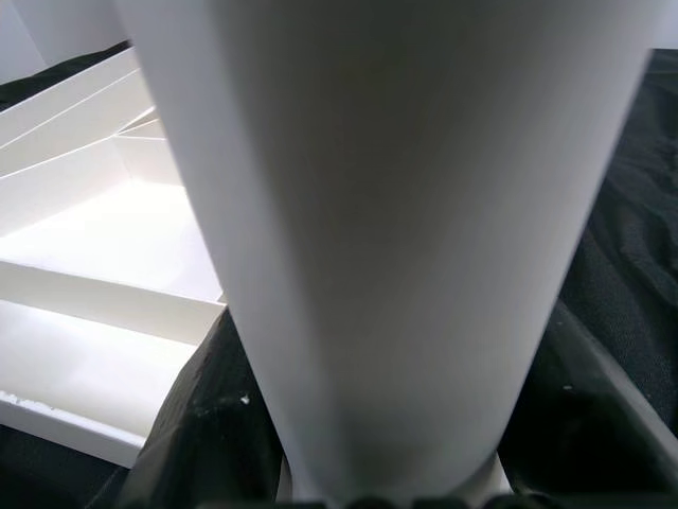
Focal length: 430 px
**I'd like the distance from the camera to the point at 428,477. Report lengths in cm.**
6.1 centimetres

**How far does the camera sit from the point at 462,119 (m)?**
0.044 metres

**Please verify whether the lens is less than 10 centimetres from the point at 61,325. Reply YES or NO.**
NO

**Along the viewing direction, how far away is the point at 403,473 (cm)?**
6.0 centimetres

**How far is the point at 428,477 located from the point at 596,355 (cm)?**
3.0 centimetres

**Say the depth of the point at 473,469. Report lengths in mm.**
62 millimetres

